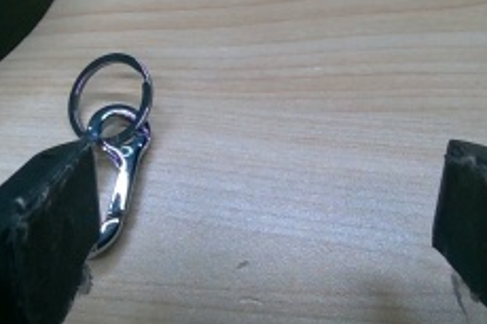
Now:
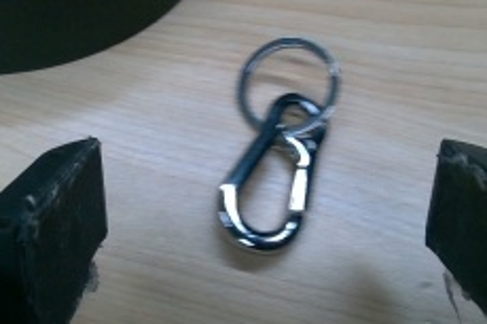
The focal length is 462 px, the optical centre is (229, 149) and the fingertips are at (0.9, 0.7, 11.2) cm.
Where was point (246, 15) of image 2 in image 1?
[85, 42]
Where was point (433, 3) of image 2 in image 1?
[261, 2]
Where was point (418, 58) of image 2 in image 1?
[244, 54]
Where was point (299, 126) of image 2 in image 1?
[122, 133]
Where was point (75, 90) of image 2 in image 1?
out of view
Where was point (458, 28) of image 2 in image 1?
[284, 22]
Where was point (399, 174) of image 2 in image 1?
[221, 165]
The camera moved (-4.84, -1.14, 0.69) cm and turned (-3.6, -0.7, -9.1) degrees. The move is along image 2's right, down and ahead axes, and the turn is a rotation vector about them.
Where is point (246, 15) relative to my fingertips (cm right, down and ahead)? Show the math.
Same point in image 1: (85, 42)
Lens distortion: small
Without the rotation = (85, 42) rotated by (3.6, 0.7, 9.1) degrees = (110, -10)
Disparity in x = 110 - 246 = -136 px
Pixels from centre = 110 - 229 = -119 px
Depth = (focal length × move right - pixels from centre × move ahead) / disparity = (462 × (-4.84) - (-119) × 0.69) / (-136) = (-2236.08 - (-82.11)) / (-136) = -2153.97 / (-136) = 15.8 cm
Right of the camera = (x - centre x) × depth / focal length = (246 - 229) × 15.8 / 462 = 0.6 cm
Down from the camera = (y - centre y) × depth / focal length = (15 - 149) × 15.8 / 462 = -4.6 cm
Offset = (right, down, depth) - fingertips = (0.6, -4.6, 15.8) - (0.9, 0.7, 11.2) = (-0.3, -5.3, 4.6) cm
If I closed now, would that point be between the fingertips? no
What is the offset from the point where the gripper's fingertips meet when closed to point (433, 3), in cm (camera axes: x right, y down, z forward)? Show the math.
Same point in image 1: (261, 2)
Lens distortion: small
Without the rotation = (261, 2) rotated by (3.6, 0.7, 9.1) degrees = (293, -23)
Disparity in x = 293 - 433 = -140 px
Pixels from centre = 293 - 229 = 64 px
Depth = (focal length × move right - pixels from centre × move ahead) / disparity = (462 × (-4.84) - 64 × 0.69) / (-140) = (-2236.08 - 44.16) / (-140) = -2280.24 / (-140) = 16.3 cm
Right of the camera = (x - centre x) × depth / focal length = (433 - 229) × 16.3 / 462 = 7.2 cm
Down from the camera = (y - centre y) × depth / focal length = (3 - 149) × 16.3 / 462 = -5.2 cm
Offset = (right, down, depth) - fingertips = (7.2, -5.2, 16.3) - (0.9, 0.7, 11.2) = (6.3, -5.9, 5.1) cm
If I closed now, would that point be between the fingertips? no
